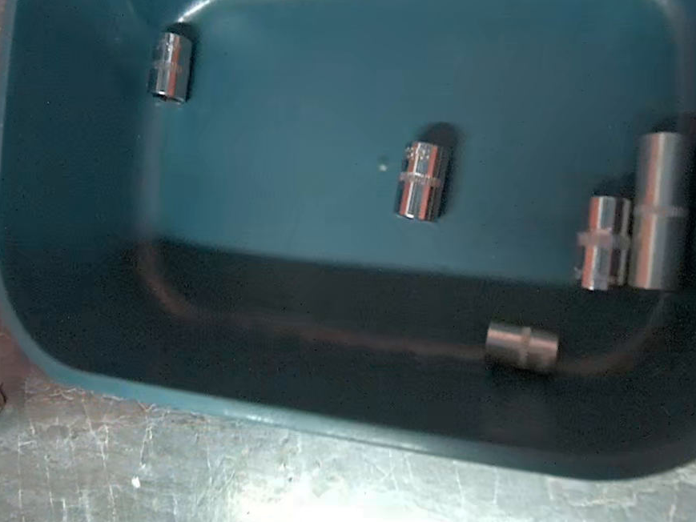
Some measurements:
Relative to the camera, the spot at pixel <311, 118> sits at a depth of twenty-three centimetres.
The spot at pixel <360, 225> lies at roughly twenty-two centimetres from the camera.
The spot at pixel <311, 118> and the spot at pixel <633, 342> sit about fifteen centimetres from each other.
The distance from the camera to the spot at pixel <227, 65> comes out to twenty-four centimetres.
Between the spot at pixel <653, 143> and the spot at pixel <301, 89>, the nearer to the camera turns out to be the spot at pixel <653, 143>.
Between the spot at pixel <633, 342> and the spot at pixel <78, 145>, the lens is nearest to the spot at pixel <633, 342>.
